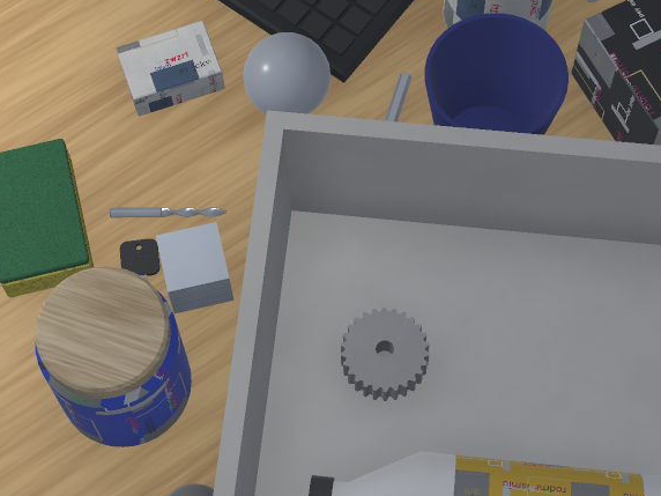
Operator: How far is the sponge at 34,216 from me, looking through this camera? [cm] Round it.
Robot: 103 cm
Operator: distance from camera to the jar at 113,356? [cm] Round it.
Robot: 91 cm
Operator: Tell me how far it is between the jar at 113,356 and the ball at 287,74. [cm] Round it.
Robot: 23 cm
Operator: depth from camera for the ball at 287,74
[cm] Round it.
Robot: 104 cm
Operator: How far are the sponge at 34,216 and the spot at pixel 297,416 from each other? [cm] Round it.
Robot: 21 cm
